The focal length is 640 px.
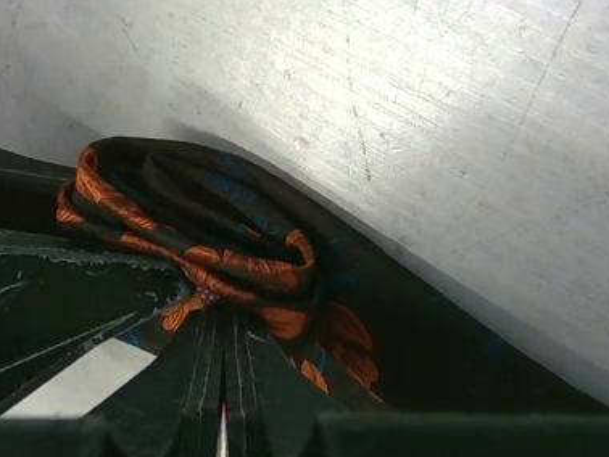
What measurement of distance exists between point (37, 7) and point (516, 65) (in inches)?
4.94

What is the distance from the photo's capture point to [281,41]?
0.135m

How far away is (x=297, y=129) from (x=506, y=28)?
48mm

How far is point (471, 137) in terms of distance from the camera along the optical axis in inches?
4.87

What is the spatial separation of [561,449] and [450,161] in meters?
0.098

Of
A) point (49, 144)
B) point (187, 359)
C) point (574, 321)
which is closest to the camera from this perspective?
point (187, 359)

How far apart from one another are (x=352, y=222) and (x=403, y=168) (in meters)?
0.019

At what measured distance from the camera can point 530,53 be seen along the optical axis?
4.44 inches

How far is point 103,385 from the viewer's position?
0.223 meters

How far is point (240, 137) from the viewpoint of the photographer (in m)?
0.150

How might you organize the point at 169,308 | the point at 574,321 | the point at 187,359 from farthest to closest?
the point at 169,308 → the point at 574,321 → the point at 187,359

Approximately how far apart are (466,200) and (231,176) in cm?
5.2

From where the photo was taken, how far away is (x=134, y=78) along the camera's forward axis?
15.9 cm

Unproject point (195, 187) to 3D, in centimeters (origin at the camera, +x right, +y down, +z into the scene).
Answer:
(-2.5, -0.9, 14.3)

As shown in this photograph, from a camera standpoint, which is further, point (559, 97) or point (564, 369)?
point (564, 369)

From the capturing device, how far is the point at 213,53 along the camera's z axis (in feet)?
0.473

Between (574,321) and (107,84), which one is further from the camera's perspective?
(107,84)

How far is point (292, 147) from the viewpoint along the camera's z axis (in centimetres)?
14.4

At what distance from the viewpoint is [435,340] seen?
14.1 centimetres

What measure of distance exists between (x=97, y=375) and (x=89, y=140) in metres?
0.092

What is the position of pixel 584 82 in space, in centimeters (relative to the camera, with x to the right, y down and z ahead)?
(4.6, -2.4, 11.1)

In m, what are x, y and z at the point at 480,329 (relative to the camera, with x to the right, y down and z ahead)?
(0.036, 0.021, 0.137)
